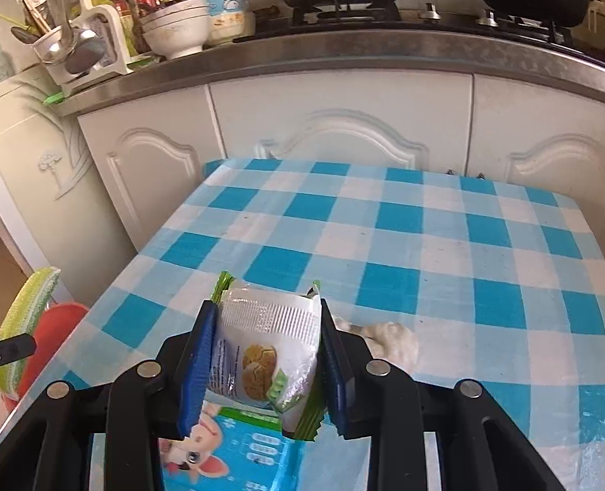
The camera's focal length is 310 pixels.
<question>From the camera's point of view, how much farther is the surface at (194, 483) than the surface at (182, 420)?
Options: 2.3 inches | 3.5 inches</question>
<answer>3.5 inches</answer>
<question>Less than 5 inches between the lens and the surface at (333, 297)?
Options: Yes | No</question>
<answer>No</answer>
<question>At what distance from the camera does the surface at (436, 375) appear?
Options: 5.3 inches | 8.4 inches</question>
<answer>8.4 inches</answer>
<question>Depth of the surface at (116, 34) from the viewer?
Options: 28.9 inches | 96.1 inches | 15.9 inches | 52.7 inches</question>
<answer>15.9 inches</answer>
<question>Estimate the camera's range to the surface at (278, 157).
Options: 20.3 inches | 10.7 inches</question>
<answer>20.3 inches</answer>
<question>Please give distance of the surface at (333, 297) from the surface at (116, 34).
Options: 37.8 inches | 22.8 inches</question>
<answer>22.8 inches</answer>
<question>Tell me the distance from the viewpoint to the surface at (104, 223).
Options: 6.6 inches | 11.1 inches | 18.7 inches | 31.5 inches</question>
<answer>31.5 inches</answer>
